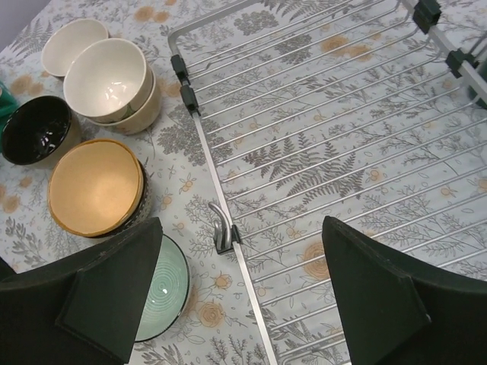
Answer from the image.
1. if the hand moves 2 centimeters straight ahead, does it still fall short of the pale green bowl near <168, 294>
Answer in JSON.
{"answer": true}
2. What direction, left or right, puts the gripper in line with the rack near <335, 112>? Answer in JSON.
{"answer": "right"}
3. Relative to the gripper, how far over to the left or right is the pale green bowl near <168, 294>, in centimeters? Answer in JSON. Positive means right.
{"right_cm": -8.6}
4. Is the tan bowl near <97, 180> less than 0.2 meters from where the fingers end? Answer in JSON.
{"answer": false}
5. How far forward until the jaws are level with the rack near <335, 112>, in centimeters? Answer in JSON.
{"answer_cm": 25.4}
